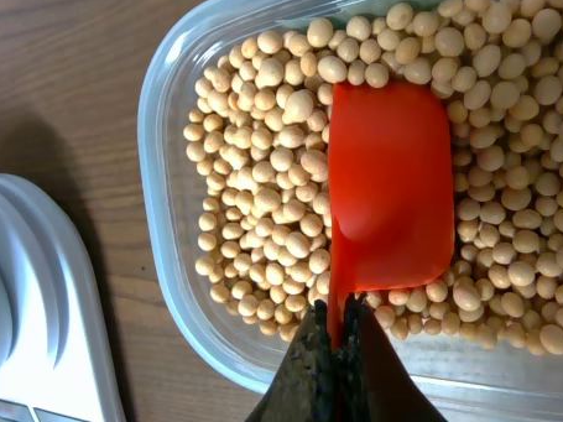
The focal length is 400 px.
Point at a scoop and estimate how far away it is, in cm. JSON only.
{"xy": [390, 160], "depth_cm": 9.9}
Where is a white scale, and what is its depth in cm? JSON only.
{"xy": [52, 385], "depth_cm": 26.0}
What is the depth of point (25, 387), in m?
0.27
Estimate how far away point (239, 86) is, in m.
0.12
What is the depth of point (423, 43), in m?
0.10
